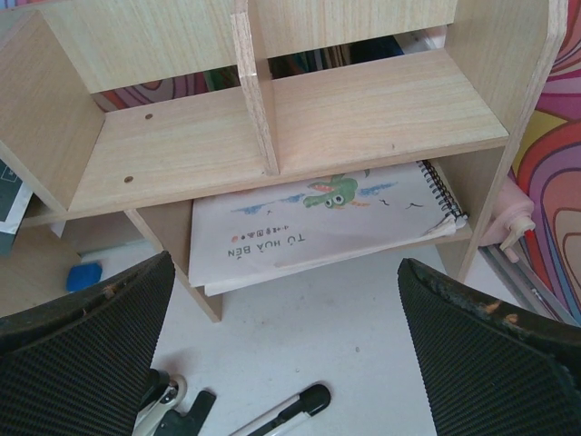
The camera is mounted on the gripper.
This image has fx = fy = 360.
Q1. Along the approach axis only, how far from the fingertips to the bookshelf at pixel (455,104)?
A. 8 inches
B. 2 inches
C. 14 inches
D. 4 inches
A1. A

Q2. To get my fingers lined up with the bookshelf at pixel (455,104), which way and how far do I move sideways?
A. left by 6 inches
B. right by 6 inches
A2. B

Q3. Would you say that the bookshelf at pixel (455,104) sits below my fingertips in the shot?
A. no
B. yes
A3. A

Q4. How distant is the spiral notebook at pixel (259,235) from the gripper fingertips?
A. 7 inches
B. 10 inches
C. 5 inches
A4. B

